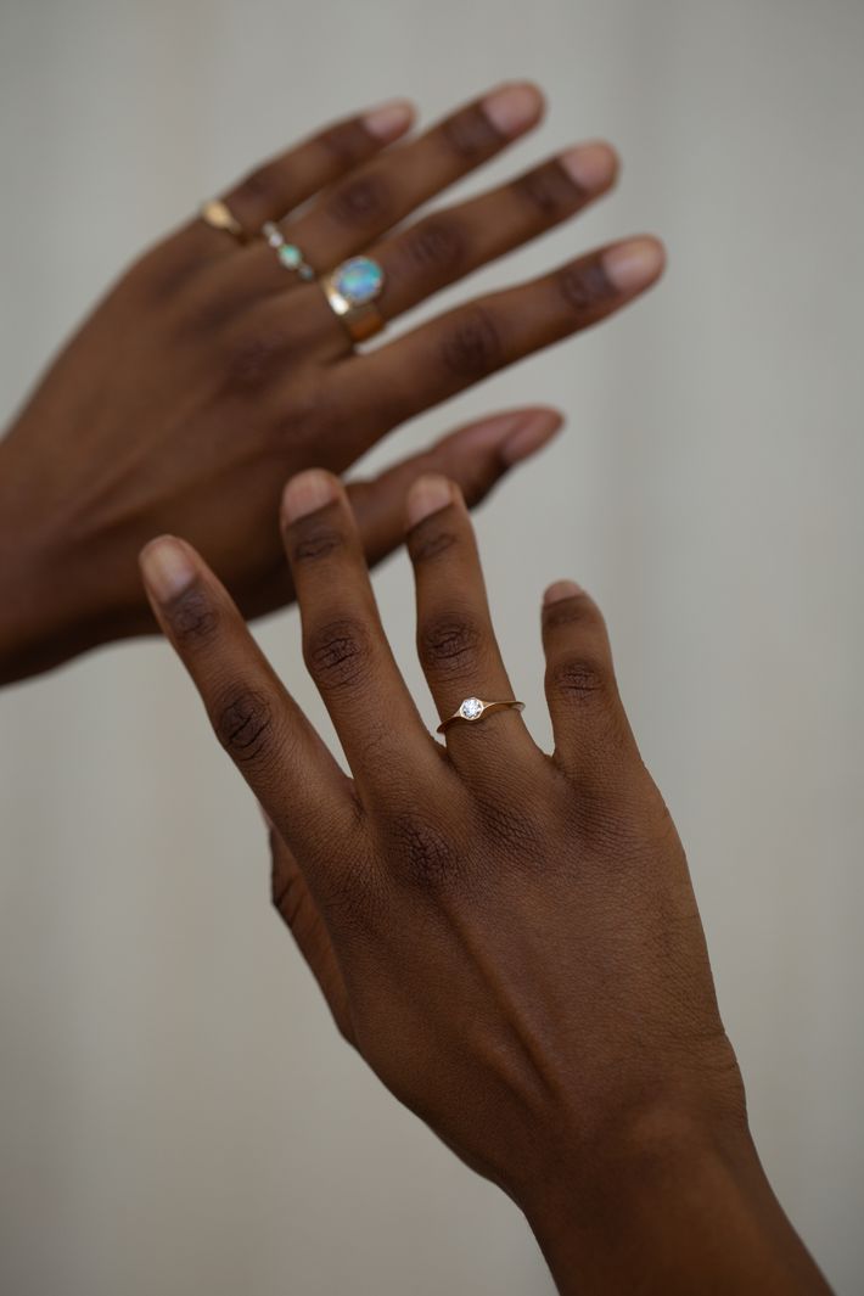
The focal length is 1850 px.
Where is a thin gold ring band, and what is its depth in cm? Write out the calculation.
Pixel: (478, 711)
Edge pixels: (438, 725), (523, 702)
Apparent span = √((523 − 438)² + (725 − 702)²) = 88 px
Actual span ≈ 1.8 cm
Depth = focal length × actual span ÷ apparent span = 1850 × 1.8 ÷ 88 = 37.8 cm
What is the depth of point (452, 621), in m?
0.389
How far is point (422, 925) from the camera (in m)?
0.367
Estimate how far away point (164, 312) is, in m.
0.502
